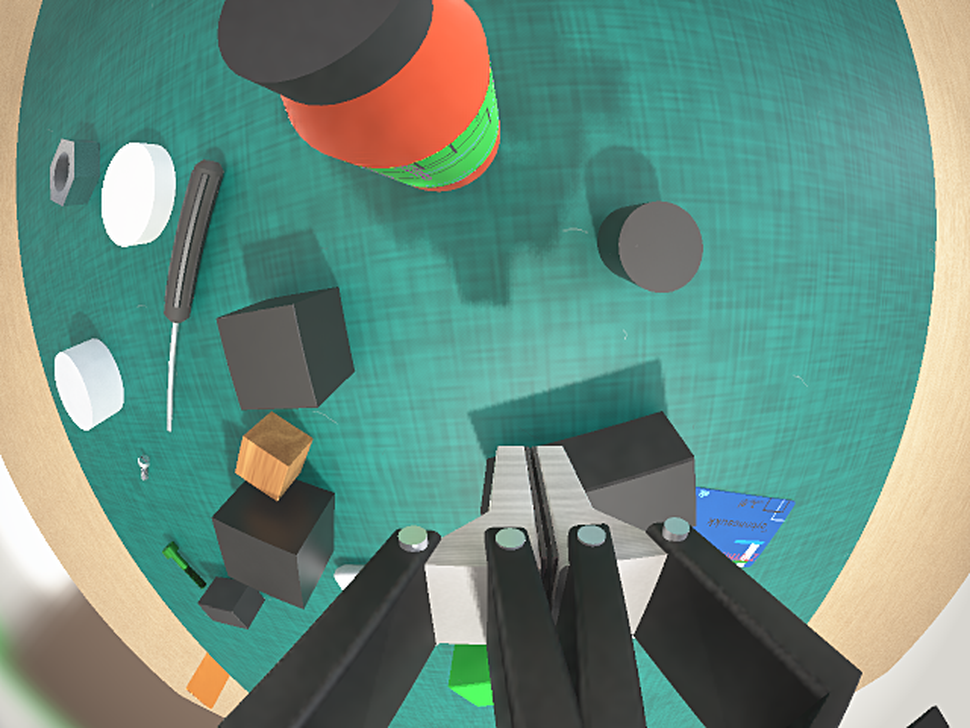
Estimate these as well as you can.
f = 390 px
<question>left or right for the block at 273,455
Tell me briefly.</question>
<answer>Looks like left.</answer>
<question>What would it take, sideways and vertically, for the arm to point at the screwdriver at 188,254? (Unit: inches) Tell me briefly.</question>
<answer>The offset is 6 inches to the left and 2 inches up.</answer>
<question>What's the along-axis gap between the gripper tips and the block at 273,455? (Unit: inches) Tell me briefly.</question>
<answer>Approx. 2 inches.</answer>
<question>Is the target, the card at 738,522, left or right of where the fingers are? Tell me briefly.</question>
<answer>right</answer>
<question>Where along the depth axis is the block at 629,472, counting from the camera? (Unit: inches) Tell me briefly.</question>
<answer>Somewhere near 5 inches.</answer>
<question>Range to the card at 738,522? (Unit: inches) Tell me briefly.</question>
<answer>Maybe 7 inches.</answer>
